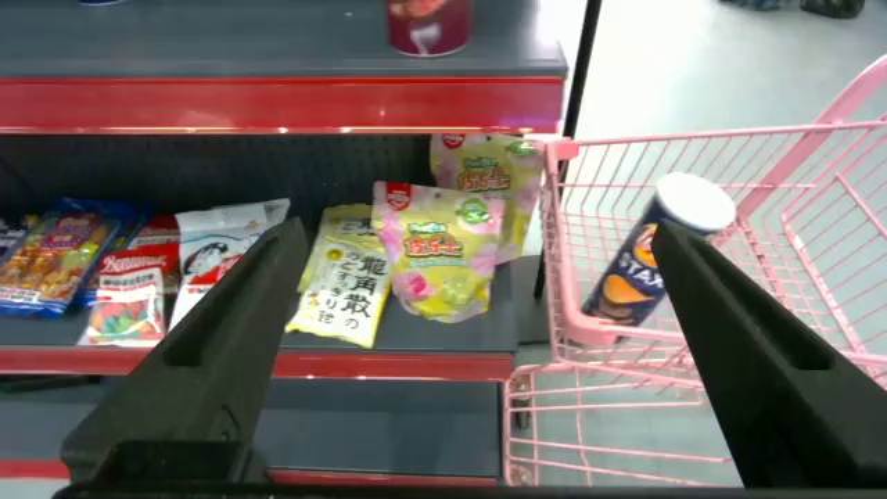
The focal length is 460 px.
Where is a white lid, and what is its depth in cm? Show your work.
Pixel: (695, 200)
Opposite edges: (657, 183), (732, 220)
Size in pixels = √((732 − 657)² + (220 − 183)²) = 84 px
True size ≈ 7.0 cm
Depth = focal length × true size / size in pixels = 460 × 7.0 / 84 = 38.3 cm
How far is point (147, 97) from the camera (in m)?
0.341
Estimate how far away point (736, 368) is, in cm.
8.5
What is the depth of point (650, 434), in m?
1.057
